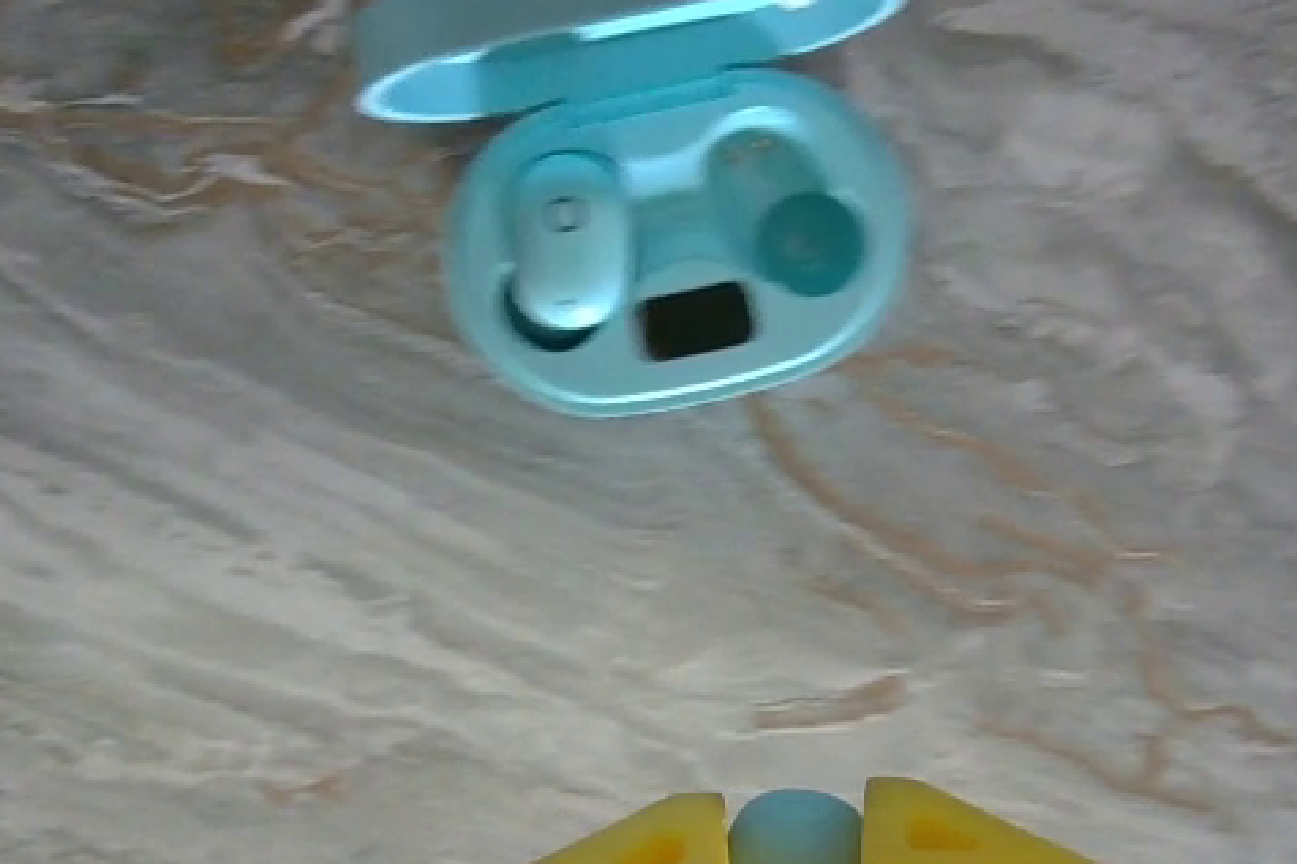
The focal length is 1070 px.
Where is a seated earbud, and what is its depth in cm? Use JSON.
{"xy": [568, 205], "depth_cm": 12.9}
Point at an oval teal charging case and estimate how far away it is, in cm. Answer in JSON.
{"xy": [682, 238], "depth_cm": 13.5}
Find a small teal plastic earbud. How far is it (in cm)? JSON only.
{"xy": [791, 838], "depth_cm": 9.2}
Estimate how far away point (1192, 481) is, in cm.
16.4
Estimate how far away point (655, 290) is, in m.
0.134
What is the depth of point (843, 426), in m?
0.159
